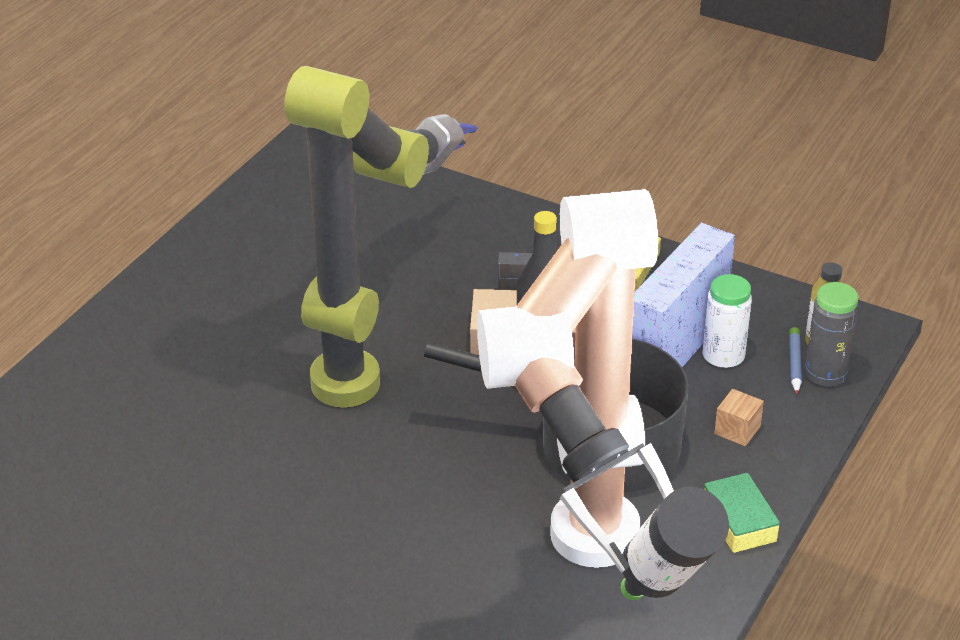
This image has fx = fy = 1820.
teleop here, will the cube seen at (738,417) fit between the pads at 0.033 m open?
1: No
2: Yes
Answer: 1
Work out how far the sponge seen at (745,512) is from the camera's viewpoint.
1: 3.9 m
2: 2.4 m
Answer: 2
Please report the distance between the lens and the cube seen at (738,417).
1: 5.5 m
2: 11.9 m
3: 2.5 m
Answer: 3
